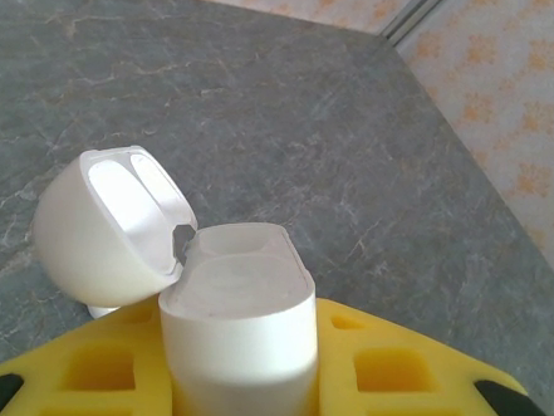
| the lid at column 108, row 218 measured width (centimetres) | 2.1 |
